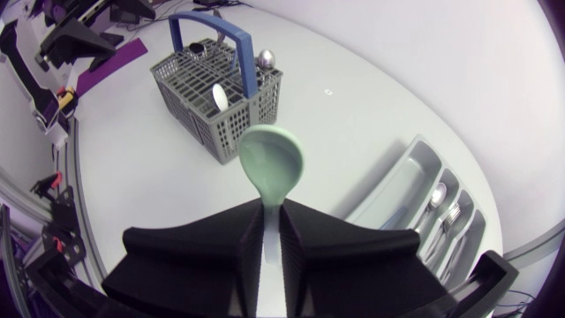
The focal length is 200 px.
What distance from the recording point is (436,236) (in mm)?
265

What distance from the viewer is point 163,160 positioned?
343mm

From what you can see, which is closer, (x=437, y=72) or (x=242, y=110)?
(x=242, y=110)

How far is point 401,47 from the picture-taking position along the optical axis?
47.0cm

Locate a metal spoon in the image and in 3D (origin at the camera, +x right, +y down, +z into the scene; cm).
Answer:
(264, 60), at (-1.6, -14.0, 29.8)

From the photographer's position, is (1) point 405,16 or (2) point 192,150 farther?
(1) point 405,16

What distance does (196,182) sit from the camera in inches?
12.74

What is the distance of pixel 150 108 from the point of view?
41.8 cm

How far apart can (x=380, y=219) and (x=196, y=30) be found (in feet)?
2.83

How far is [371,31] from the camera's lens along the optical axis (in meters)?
0.52

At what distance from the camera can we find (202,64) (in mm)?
315

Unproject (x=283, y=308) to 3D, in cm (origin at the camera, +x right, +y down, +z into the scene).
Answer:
(1.3, 22.7, 21.9)

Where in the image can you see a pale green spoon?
(274, 163)

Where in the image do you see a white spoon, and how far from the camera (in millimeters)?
[219, 95], 239 millimeters

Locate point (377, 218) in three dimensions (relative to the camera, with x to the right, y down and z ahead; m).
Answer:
(0.176, 0.119, 0.297)

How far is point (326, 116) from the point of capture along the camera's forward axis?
1.386 ft

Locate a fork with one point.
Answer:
(453,215)

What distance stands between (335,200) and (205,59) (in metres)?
0.34

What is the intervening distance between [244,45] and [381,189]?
0.917ft

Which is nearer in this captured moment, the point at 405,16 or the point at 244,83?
the point at 244,83

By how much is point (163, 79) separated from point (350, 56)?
1.868ft
